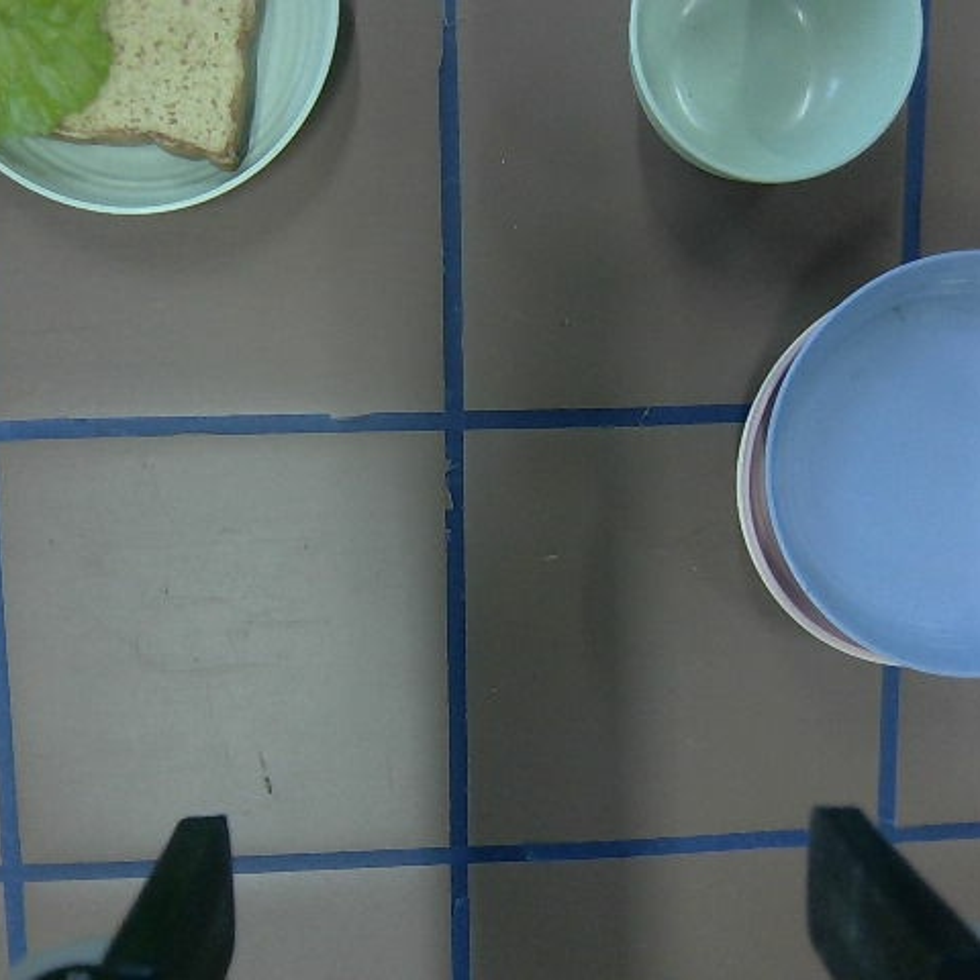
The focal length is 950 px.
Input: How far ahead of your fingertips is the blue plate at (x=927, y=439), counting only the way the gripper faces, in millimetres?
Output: 351 mm
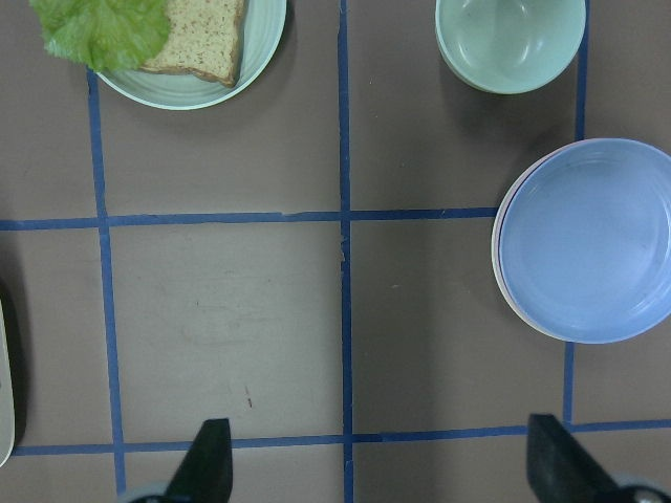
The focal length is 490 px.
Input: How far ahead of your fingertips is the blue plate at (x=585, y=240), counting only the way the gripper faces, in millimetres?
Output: 351 mm
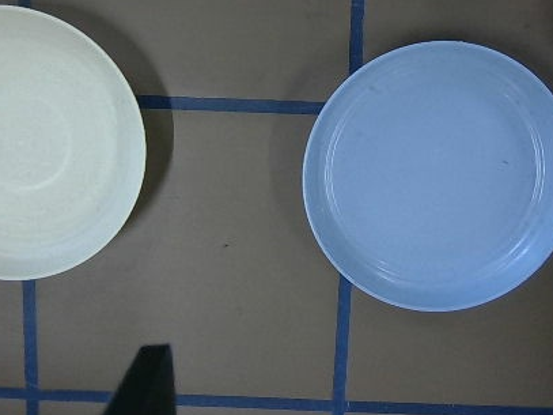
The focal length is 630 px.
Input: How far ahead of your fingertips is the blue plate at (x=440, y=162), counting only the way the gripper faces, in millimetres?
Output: 322 mm
